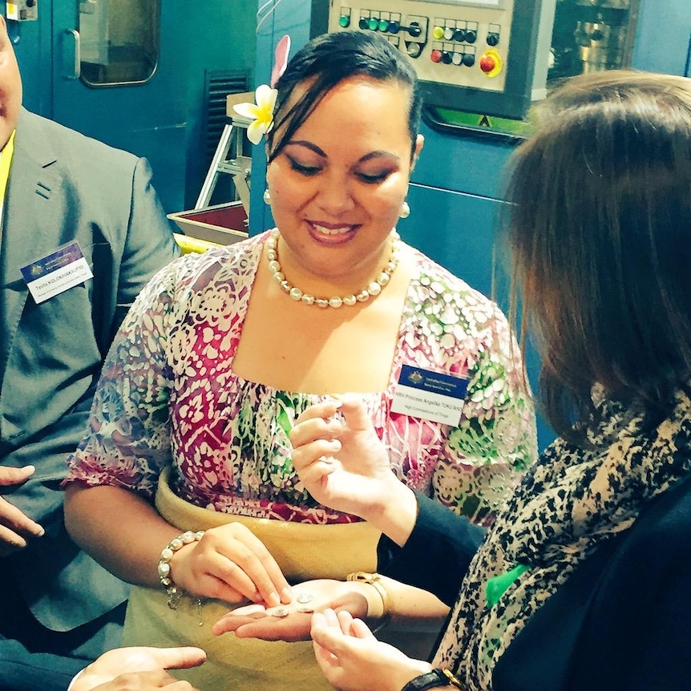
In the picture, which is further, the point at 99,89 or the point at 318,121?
the point at 99,89

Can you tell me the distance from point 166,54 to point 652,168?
300cm

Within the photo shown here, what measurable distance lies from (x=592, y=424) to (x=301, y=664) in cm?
62

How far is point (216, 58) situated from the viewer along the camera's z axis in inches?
152

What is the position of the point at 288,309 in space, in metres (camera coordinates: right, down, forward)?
(-0.09, -0.06, 1.52)

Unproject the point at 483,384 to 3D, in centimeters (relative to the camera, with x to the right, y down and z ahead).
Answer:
(22, 6, 148)

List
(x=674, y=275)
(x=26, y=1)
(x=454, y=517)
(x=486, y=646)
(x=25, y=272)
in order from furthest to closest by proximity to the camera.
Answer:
(x=26, y=1) → (x=25, y=272) → (x=454, y=517) → (x=486, y=646) → (x=674, y=275)

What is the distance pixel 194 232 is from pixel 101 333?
933 millimetres

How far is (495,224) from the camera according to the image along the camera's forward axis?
3.75ft

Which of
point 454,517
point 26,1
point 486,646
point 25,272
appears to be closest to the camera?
point 486,646

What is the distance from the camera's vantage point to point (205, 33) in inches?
148

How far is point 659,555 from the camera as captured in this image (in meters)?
0.88

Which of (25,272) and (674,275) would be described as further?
(25,272)

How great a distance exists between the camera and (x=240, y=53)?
156 inches

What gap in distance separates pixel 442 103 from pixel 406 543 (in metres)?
1.12

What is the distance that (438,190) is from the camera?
2168mm

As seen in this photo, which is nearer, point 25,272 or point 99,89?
point 25,272

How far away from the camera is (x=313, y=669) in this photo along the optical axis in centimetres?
143

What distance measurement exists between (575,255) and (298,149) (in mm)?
575

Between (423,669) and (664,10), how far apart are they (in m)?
1.35

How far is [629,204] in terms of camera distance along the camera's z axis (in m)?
0.94

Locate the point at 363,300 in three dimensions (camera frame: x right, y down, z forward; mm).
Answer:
(29, -73, 1517)

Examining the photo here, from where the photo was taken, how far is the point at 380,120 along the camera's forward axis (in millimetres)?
1424
